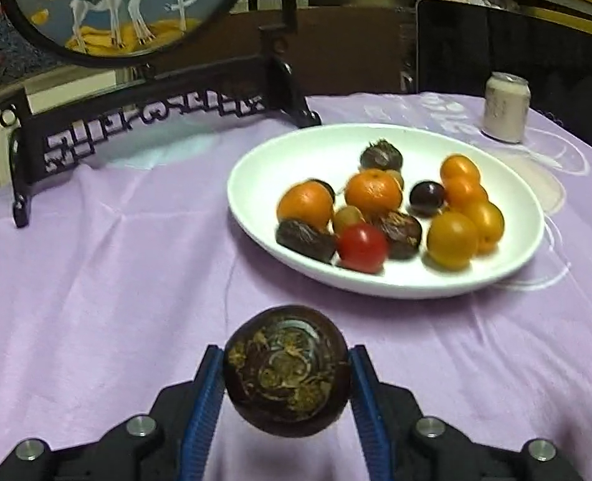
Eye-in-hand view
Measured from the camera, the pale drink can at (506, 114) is 44.1 cm away.
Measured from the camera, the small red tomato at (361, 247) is 23.3 cm away.
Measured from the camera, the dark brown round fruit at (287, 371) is 10.3 cm away.
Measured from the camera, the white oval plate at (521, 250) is 23.3 cm away.
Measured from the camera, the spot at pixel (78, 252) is 28.9 cm away.
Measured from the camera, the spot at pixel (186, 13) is 38.5 cm away.
